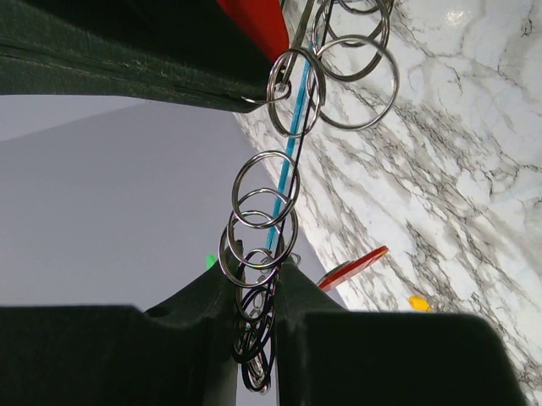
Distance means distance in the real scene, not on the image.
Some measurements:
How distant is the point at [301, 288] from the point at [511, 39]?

318 mm.

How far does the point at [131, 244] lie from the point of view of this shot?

714 mm.

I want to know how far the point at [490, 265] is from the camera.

379 mm.

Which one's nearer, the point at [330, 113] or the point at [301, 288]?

The point at [301, 288].

